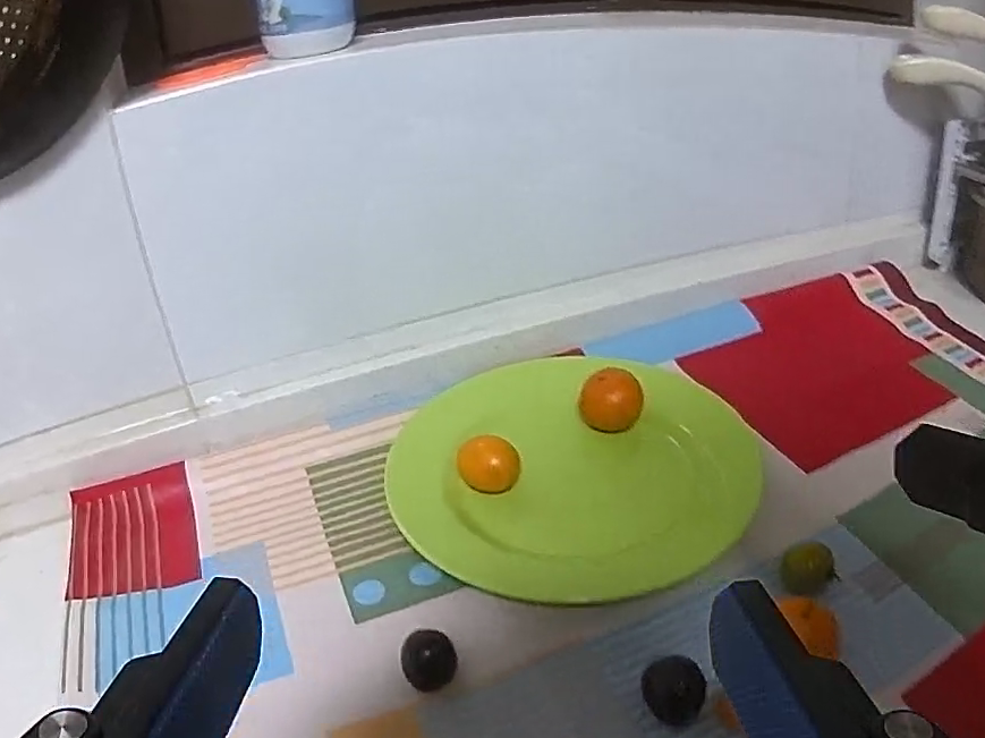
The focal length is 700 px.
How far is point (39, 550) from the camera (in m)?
0.389
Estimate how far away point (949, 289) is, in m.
0.583
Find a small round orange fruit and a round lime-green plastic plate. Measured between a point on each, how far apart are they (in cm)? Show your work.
Small round orange fruit: pixel (609, 405), depth: about 42.3 cm
Round lime-green plastic plate: pixel (603, 517), depth: about 37.6 cm
Difference across the image: about 6.3 cm
Depth difference = 42.3 - 37.6 = 4.7 cm
Distance = sqrt(difference across the image^2 + depth difference^2) = sqrt(6.3^2 + 4.7^2) = 7.9 cm
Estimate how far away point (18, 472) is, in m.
0.391
